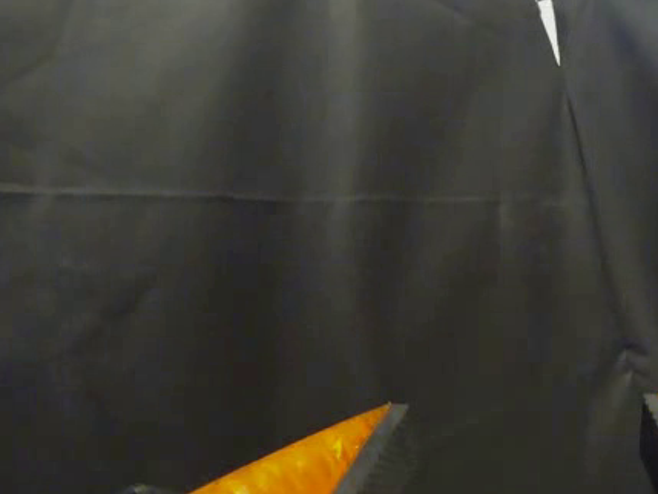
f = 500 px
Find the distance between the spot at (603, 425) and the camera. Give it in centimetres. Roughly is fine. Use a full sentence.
The camera is separated from the spot at (603, 425) by 88 cm.
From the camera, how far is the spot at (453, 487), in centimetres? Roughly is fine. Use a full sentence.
Along the camera's viewing axis, the spot at (453, 487) is 65 cm out.
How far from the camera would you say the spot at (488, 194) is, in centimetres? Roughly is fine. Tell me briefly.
The spot at (488, 194) is at a depth of 80 cm.
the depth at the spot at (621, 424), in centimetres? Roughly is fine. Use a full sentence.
The spot at (621, 424) appears at a camera distance of 88 cm.
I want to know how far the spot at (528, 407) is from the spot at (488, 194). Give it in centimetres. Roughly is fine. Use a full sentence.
The spot at (528, 407) and the spot at (488, 194) are 44 cm apart.
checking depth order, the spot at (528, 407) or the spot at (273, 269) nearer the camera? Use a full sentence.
Between the spot at (528, 407) and the spot at (273, 269), the one closer to the camera is the spot at (273, 269).
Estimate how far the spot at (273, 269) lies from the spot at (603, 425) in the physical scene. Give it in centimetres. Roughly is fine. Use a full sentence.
A string stretched from the spot at (603, 425) to the spot at (273, 269) would measure 82 cm.
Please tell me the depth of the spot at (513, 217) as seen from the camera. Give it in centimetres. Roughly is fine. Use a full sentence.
Relative to the camera, the spot at (513, 217) sits at a depth of 84 cm.
